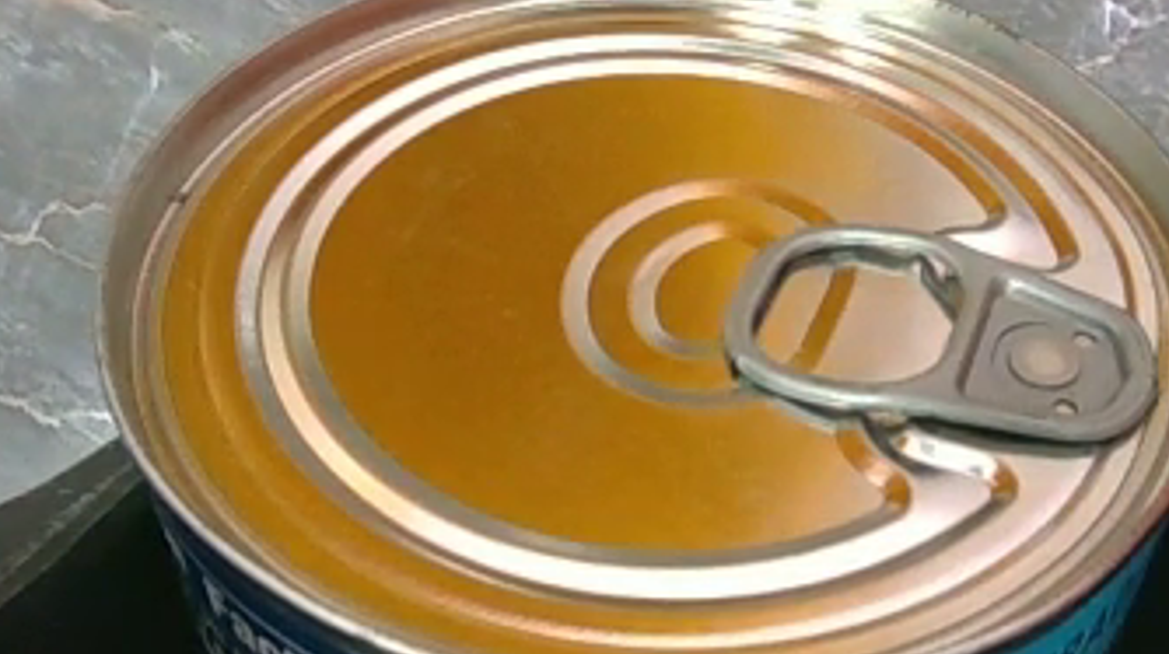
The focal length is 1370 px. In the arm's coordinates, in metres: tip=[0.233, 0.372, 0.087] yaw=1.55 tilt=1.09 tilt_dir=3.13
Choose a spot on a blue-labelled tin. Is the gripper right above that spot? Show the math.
Blue-labelled tin: at (670, 375)
Going straight down, the gripper lands at: (665, 420)
Error right in the image ≈ 0.002 m
Error up in the image ≈ -0.002 m
Image right, in the arm's axes = (cos(yaw), sin(yaw)) = (cos(1.55), sin(1.55)) = (0.021, 1.000)
Image up, in the arm's axes = (-sin(yaw), cos(yaw)) = (-1.000, 0.021)
Move = error right × image right + error up × image up = 0.002 × (0.021, 1.000) + (-0.002) × (-1.000, 0.021) = (0.002, 0.002) m
New position = tip + move = (0.233, 0.372) + (0.002, 0.002) = (0.235, 0.374) m
Distance to move = √(0.002² + 0.002²) = 0.003 m
Lined up (within 0.02 m)? 0.003 < 0.02, so yes
